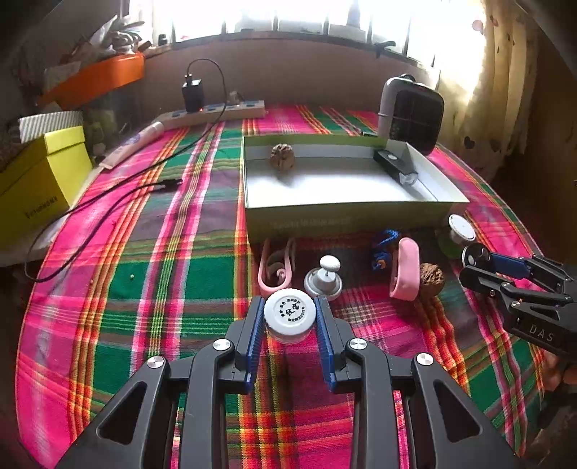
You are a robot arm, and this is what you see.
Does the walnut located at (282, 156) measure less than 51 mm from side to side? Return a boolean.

True

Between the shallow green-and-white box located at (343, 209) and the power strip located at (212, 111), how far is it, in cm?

I'd say 38.3 cm.

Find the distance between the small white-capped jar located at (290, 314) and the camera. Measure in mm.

107 mm.

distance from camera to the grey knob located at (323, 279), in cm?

Around 13.7 cm.

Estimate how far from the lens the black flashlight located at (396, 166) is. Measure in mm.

It's roughly 243 mm from the lens.

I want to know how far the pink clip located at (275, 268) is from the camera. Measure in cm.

15.2 cm, roughly.

